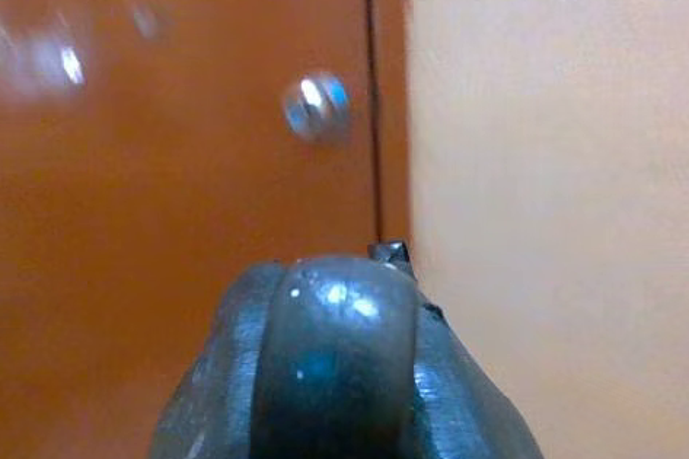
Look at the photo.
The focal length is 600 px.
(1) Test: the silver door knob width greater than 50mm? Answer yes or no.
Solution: Yes.
